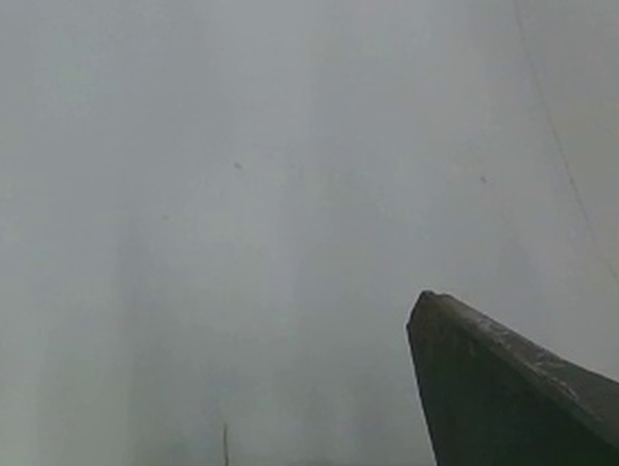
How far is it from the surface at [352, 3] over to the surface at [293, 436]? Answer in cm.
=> approx 25.5cm
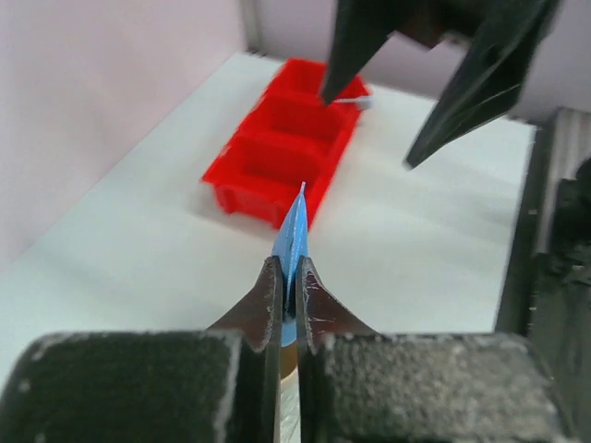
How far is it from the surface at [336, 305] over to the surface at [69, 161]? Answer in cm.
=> approx 65.2cm
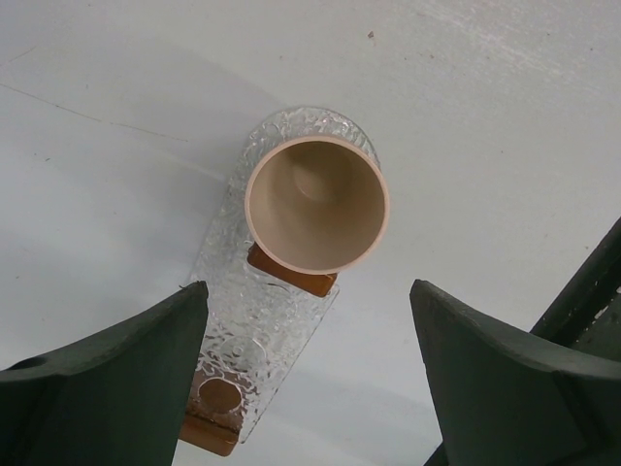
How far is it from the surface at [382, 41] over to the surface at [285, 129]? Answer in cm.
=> approx 9.5cm
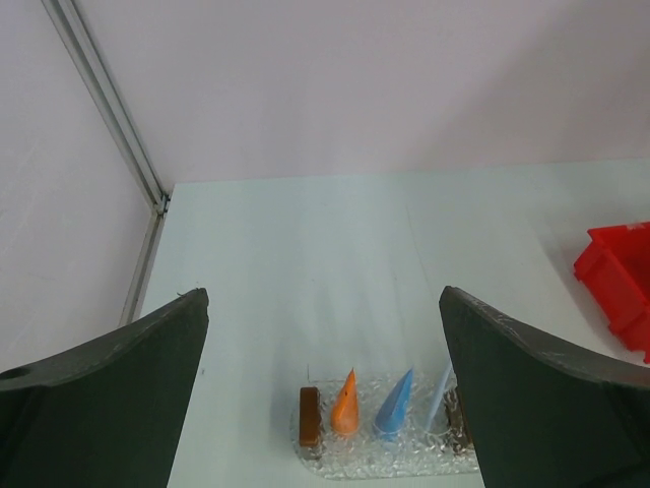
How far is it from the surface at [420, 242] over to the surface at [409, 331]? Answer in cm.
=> approx 16.5cm
